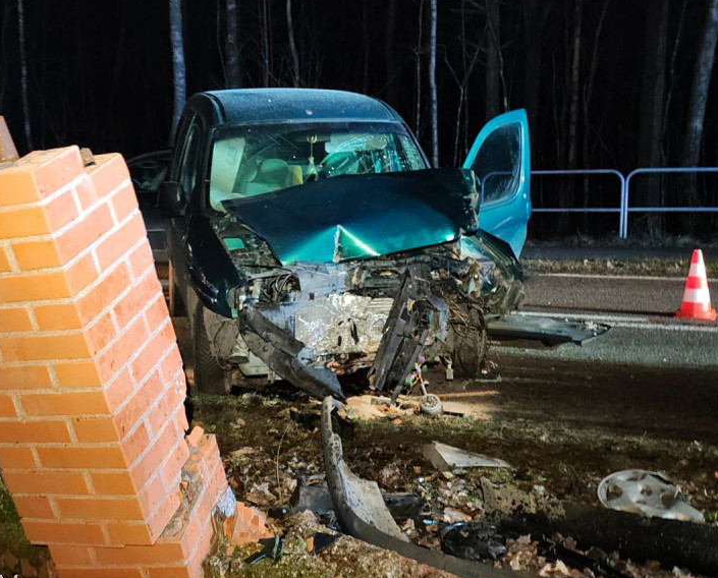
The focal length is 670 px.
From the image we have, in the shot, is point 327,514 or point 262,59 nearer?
point 327,514

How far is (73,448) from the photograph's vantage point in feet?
6.43

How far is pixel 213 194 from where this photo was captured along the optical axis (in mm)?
4888

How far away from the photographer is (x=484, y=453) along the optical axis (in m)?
3.54

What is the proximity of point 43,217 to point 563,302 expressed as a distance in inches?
233

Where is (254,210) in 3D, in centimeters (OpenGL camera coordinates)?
(-68, 52, -444)

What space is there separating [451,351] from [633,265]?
483cm

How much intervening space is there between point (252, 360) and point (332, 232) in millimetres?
976

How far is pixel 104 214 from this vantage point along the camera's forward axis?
6.33 ft

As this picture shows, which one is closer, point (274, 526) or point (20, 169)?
point (20, 169)

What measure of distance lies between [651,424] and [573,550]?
1456mm

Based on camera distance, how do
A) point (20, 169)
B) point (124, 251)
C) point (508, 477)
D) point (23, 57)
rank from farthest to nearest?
1. point (23, 57)
2. point (508, 477)
3. point (124, 251)
4. point (20, 169)

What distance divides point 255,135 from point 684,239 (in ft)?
24.9

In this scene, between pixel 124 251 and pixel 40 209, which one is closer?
pixel 40 209

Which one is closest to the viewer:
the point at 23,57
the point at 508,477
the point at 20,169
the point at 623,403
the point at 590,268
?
the point at 20,169

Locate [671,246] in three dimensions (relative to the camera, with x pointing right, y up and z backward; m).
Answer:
(4.73, 0.63, -9.70)

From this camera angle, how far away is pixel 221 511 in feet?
7.78

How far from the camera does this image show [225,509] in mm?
2397

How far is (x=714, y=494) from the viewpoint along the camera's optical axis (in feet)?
9.75

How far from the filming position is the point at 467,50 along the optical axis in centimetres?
2456

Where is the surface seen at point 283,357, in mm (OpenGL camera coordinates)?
(-443, -406, -4103)

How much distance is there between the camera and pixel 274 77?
72.5 ft

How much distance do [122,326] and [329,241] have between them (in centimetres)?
226
